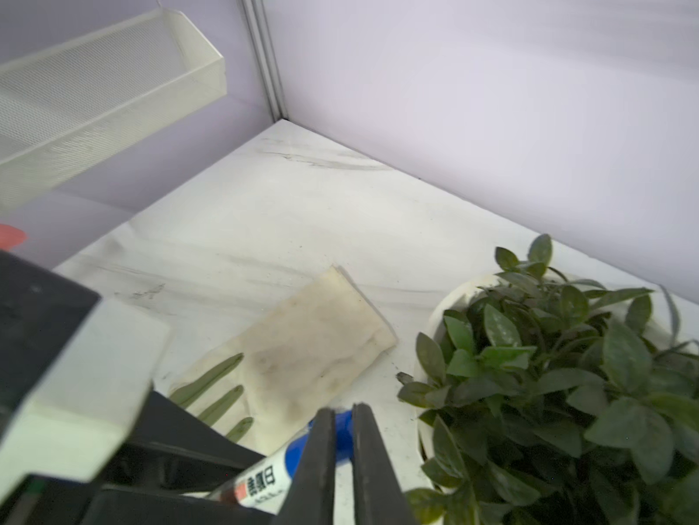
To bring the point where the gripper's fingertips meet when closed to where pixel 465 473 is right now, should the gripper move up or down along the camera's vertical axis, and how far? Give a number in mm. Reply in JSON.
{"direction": "down", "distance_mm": 31}

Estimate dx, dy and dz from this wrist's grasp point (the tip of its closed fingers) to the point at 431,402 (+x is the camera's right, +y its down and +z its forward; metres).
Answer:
(0.044, 0.016, 0.051)

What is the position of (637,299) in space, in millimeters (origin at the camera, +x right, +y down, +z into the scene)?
(154, 18, 163)

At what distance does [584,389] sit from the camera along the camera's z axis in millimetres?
119

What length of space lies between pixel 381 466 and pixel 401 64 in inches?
18.46

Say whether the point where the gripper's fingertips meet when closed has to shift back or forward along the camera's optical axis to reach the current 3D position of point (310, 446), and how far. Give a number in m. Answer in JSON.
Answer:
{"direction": "back", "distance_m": 0.020}

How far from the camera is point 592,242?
15.18 inches

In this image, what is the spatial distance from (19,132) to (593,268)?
74.7 cm

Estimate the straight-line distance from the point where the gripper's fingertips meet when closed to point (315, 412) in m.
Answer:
0.217

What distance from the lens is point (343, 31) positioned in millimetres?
448

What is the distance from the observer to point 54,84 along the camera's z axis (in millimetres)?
369

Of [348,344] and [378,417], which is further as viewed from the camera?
[348,344]

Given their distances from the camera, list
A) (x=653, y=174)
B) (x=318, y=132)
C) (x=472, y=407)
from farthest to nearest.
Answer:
(x=318, y=132), (x=653, y=174), (x=472, y=407)

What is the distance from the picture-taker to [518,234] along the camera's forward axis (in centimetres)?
40.8

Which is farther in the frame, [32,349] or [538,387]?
[538,387]

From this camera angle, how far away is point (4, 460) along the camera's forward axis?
0.058 m

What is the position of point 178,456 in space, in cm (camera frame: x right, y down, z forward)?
(-7.2, 7.5, 12.2)

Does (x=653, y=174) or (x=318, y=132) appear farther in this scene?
(x=318, y=132)

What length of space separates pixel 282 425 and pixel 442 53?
445mm

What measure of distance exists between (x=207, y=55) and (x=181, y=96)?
0.073m

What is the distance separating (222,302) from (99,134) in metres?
0.239

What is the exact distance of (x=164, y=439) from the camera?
0.122 metres

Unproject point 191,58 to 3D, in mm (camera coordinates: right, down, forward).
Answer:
(-245, -294, 436)

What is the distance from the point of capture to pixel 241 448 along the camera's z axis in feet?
0.449

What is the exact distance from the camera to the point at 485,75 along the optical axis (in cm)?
35.4

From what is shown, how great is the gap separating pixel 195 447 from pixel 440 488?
4.21 inches

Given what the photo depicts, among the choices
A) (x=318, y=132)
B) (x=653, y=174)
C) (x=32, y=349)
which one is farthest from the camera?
(x=318, y=132)
